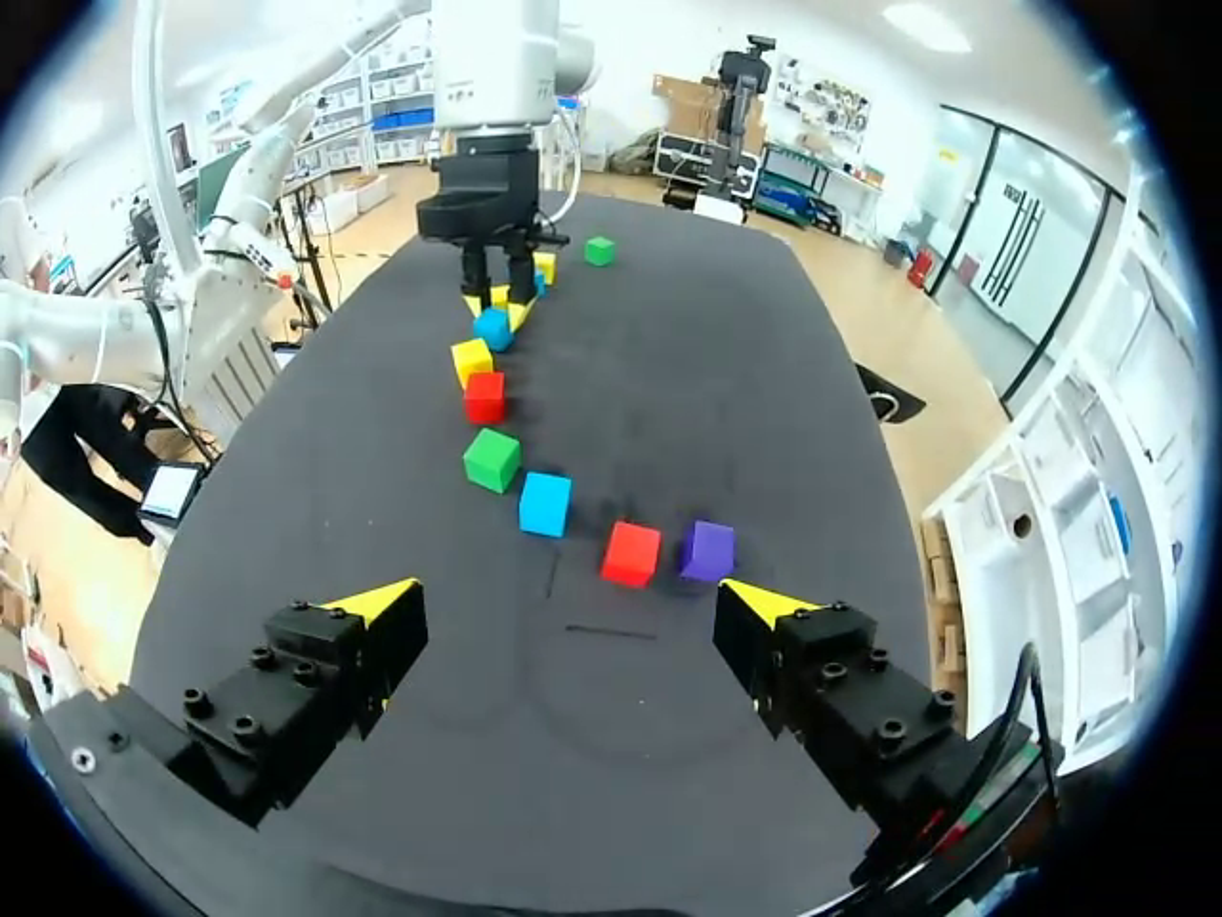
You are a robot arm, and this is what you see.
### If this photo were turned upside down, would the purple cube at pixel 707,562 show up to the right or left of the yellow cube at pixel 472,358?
left

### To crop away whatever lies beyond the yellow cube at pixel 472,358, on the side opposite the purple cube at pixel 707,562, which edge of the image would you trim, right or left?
left

